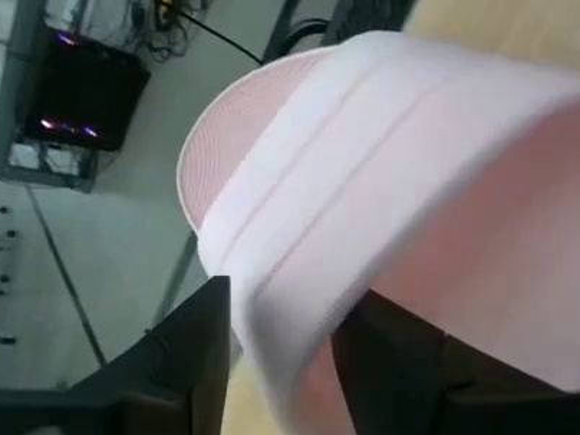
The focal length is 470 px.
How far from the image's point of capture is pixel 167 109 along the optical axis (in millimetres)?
1962

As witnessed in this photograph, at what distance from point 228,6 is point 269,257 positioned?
1844mm

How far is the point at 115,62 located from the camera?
1998mm

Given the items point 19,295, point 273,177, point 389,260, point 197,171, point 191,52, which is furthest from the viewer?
point 19,295

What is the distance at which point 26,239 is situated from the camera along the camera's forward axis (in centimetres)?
308.4

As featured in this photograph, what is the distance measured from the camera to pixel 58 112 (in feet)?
6.500

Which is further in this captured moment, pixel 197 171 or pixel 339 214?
pixel 197 171

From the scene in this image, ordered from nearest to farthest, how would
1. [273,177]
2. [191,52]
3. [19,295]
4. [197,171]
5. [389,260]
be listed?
[389,260], [273,177], [197,171], [191,52], [19,295]

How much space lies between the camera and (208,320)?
78 millimetres

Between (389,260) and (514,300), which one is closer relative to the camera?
(389,260)

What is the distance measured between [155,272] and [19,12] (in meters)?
1.228

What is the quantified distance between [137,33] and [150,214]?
0.896 meters

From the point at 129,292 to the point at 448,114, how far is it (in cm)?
214.5

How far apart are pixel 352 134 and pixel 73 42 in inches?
84.19

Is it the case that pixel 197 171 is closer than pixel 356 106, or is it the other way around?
pixel 356 106

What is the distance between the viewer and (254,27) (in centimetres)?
163.2

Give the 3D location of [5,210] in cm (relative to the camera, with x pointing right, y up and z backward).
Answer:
(-228.2, 5.7, -345.7)

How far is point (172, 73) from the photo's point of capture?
1958 mm

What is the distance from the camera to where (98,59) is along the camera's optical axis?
1.951m

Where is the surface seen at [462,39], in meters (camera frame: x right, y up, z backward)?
(0.053, 0.055, -0.150)

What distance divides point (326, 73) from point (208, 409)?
84 millimetres

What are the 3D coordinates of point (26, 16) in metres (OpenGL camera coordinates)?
(-1.105, 0.846, -1.814)

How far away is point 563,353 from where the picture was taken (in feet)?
0.408
